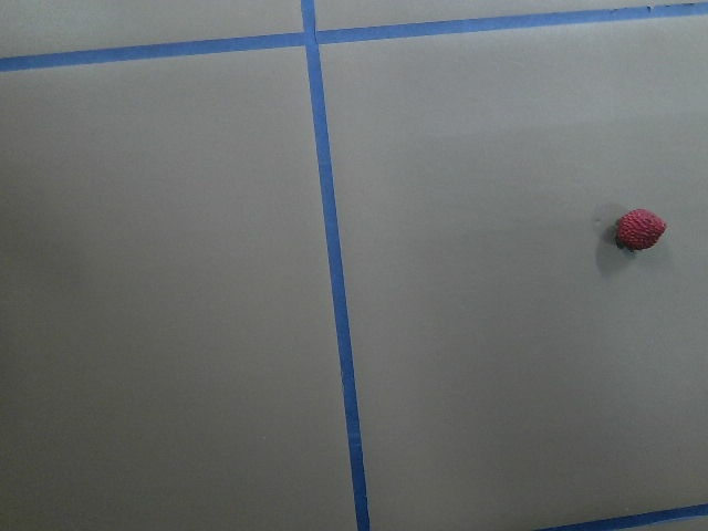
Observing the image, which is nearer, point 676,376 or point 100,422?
point 100,422

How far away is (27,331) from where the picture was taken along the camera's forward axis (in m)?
0.37

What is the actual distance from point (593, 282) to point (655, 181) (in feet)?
0.30

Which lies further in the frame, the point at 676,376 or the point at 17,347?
the point at 676,376

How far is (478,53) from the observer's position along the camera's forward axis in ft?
1.28

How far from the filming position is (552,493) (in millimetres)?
398

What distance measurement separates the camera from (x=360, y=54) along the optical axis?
38.4 centimetres

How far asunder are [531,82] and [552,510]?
0.33 meters

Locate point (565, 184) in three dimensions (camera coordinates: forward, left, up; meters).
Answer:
(0.395, -0.162, 0.065)

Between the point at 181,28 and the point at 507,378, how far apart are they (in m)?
0.36

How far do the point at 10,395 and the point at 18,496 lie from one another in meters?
0.07

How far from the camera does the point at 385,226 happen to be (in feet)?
1.27

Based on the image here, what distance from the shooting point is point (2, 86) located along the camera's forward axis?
14.52 inches

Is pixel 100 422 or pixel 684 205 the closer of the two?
pixel 100 422

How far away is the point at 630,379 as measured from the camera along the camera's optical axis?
0.40m

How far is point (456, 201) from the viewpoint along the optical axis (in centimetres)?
39.0

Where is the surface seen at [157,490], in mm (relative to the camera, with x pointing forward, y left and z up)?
(379, 145, -164)

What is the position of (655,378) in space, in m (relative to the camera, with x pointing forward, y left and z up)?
(0.402, -0.236, -0.087)

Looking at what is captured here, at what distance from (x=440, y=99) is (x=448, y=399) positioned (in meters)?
0.23

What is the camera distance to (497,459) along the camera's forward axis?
394 mm

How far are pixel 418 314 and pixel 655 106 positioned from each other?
0.25 meters
